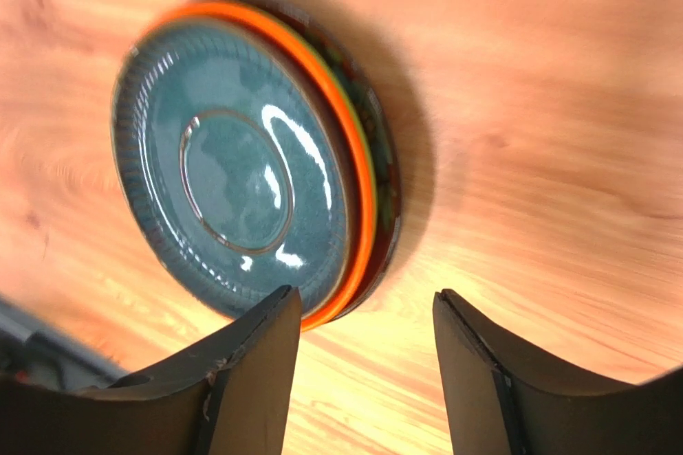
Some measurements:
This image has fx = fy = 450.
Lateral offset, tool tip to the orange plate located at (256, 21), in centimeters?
4.0 cm to the left
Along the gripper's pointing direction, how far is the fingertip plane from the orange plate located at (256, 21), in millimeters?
87 mm
